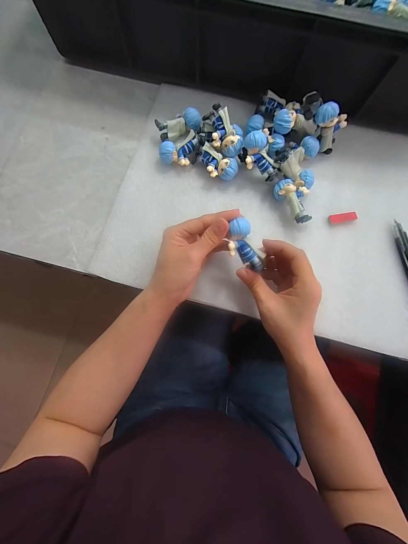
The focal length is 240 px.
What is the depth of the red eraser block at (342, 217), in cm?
33.0
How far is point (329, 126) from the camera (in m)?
0.31
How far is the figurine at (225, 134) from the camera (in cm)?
32.2
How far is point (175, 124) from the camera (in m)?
0.33
